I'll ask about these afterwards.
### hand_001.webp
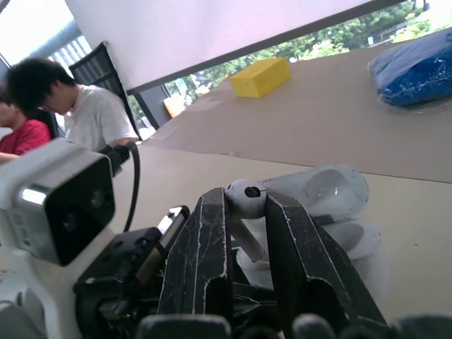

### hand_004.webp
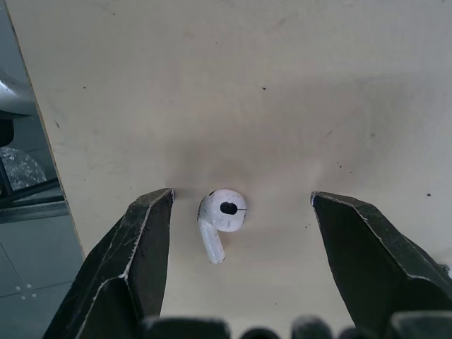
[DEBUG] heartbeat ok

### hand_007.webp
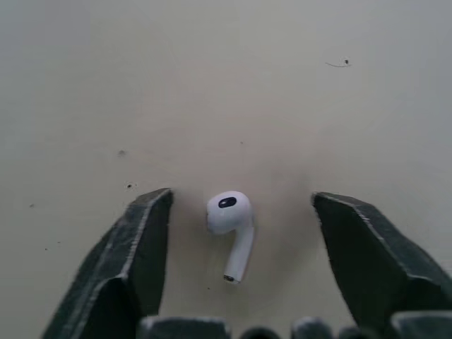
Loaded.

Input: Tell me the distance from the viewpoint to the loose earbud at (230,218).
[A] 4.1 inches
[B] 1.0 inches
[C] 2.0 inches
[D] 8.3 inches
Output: A
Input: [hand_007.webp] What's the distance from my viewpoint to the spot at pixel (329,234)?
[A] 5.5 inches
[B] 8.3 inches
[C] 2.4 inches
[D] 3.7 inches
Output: D
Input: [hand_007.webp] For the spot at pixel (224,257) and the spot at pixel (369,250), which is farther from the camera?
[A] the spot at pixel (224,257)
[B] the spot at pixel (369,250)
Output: A
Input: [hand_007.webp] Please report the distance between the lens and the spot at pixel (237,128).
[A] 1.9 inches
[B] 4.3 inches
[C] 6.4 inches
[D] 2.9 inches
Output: B
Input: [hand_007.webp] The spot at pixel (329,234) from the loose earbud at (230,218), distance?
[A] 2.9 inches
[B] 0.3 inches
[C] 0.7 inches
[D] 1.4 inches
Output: D
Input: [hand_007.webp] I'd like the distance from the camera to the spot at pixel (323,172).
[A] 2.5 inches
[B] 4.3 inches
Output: B
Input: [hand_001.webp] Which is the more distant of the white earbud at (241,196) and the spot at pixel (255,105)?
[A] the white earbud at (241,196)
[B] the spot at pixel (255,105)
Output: B
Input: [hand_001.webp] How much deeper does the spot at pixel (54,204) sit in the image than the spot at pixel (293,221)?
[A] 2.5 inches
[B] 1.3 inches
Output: B
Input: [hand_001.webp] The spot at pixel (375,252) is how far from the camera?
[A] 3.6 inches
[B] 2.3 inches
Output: A
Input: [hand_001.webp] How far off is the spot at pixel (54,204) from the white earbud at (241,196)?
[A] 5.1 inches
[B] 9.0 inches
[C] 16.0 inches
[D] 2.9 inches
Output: D
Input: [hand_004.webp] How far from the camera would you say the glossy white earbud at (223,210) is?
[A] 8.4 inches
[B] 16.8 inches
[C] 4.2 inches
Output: C
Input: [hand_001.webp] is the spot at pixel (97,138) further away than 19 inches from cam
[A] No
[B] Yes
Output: B
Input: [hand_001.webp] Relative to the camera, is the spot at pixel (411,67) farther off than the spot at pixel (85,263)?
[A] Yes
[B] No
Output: A
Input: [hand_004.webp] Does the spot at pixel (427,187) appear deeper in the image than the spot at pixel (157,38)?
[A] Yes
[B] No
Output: A
